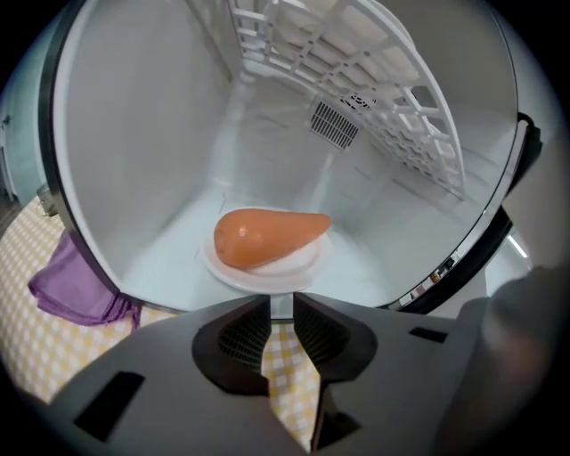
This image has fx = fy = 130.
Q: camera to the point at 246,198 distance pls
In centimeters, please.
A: 22.3
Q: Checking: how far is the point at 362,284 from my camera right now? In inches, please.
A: 6.4
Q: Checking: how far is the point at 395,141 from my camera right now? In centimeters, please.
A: 15.8
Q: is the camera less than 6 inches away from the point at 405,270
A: Nope.
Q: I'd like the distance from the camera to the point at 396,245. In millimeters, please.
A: 213
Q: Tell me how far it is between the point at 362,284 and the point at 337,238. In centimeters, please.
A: 9.8
